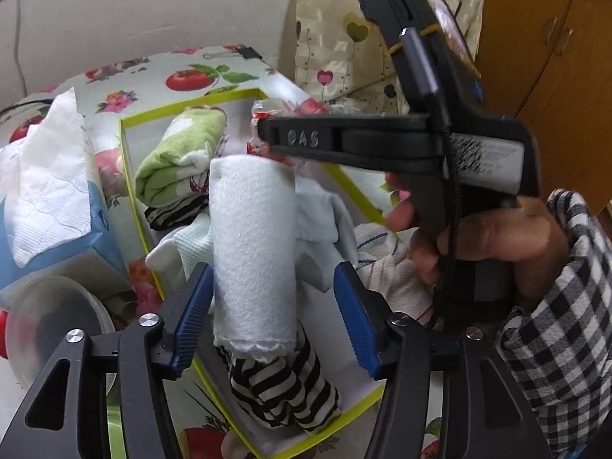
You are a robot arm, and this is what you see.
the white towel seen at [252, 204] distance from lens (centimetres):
12.6
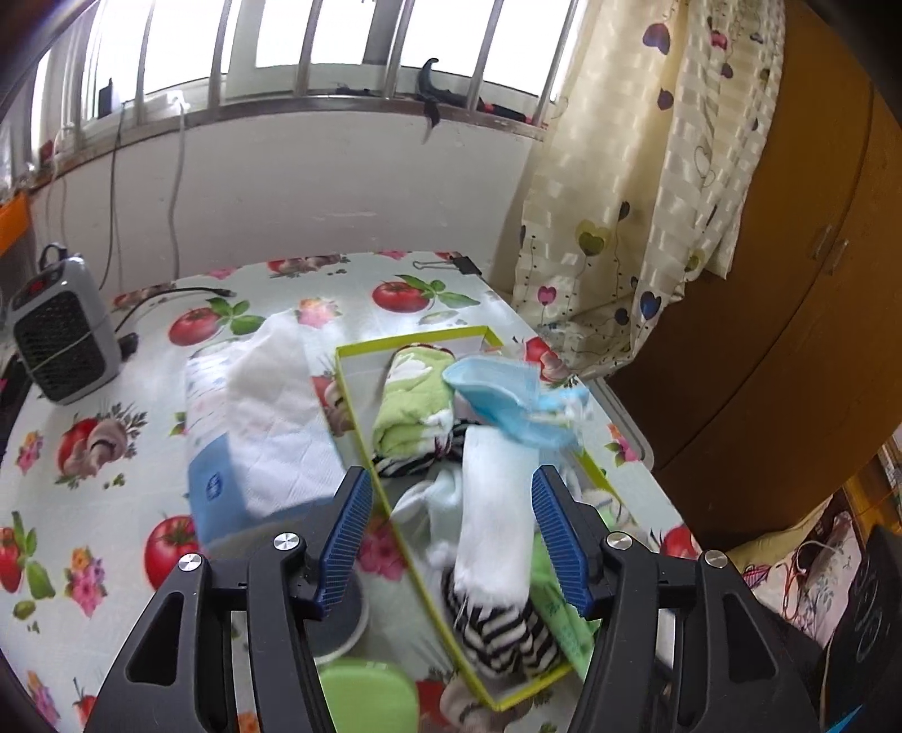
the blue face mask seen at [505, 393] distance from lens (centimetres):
18.9
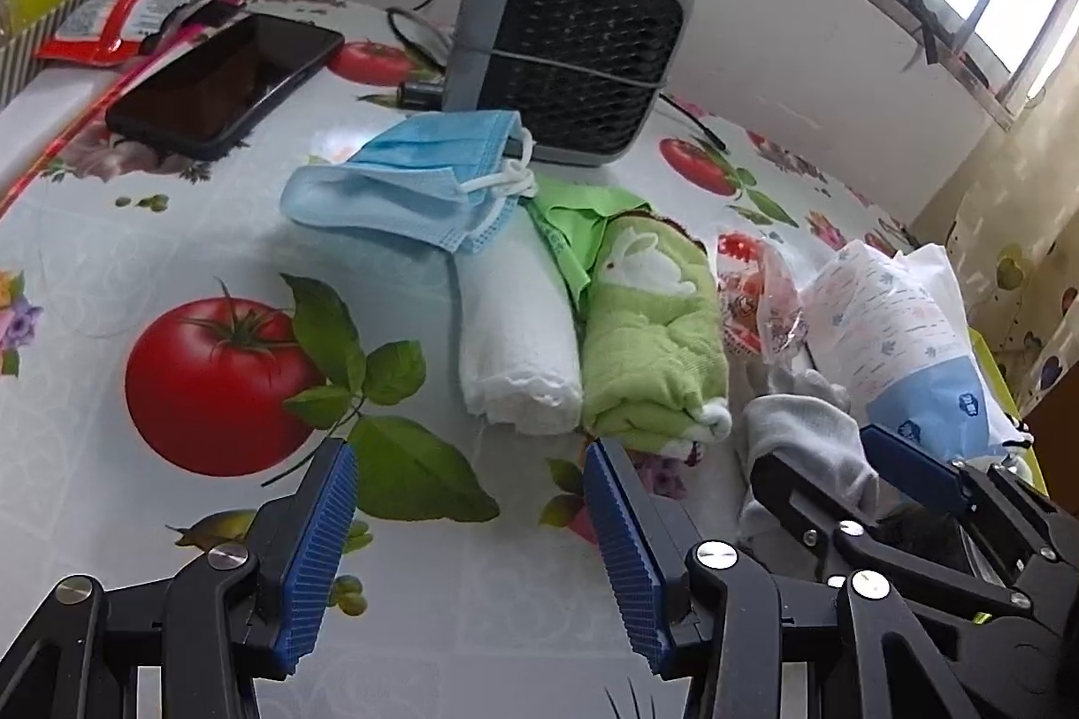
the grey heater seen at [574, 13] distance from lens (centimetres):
22.4
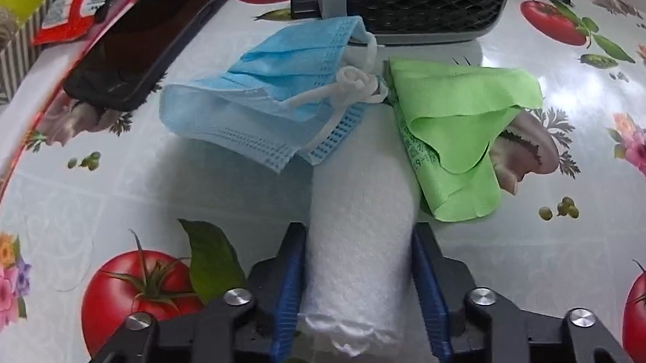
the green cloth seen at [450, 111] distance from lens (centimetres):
13.3
